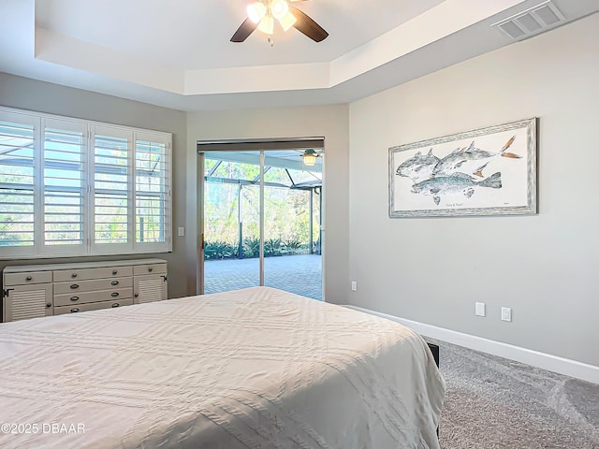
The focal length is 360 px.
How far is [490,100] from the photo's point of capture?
3.12 m

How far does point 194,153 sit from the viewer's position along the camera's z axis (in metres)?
4.73

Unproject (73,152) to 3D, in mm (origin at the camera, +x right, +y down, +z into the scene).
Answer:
(-2469, -782, 3881)

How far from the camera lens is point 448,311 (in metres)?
3.45

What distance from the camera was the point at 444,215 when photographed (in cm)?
347

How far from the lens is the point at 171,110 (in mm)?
4621

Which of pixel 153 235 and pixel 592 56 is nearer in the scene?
pixel 592 56

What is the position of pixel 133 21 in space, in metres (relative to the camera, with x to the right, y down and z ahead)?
(-1.43, -1.74, 3.06)

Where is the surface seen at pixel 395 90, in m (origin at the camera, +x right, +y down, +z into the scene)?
(1.06, -1.49, 3.93)

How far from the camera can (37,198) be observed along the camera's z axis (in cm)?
366

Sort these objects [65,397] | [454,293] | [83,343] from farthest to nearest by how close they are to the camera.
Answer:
[454,293], [83,343], [65,397]

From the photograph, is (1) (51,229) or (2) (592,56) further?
(1) (51,229)

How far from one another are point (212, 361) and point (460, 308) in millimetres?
2800

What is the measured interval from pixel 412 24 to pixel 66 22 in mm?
2965

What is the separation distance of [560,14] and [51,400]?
11.7ft

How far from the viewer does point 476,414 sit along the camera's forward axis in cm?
210

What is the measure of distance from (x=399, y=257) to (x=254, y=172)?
225 cm

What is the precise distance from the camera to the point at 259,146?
469 cm

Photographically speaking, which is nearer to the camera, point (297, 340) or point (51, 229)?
point (297, 340)

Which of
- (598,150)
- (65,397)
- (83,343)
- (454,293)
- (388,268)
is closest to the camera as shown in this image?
(65,397)

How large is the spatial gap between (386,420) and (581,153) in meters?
2.50

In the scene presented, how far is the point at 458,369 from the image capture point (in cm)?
276

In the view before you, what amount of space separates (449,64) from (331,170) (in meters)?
1.77
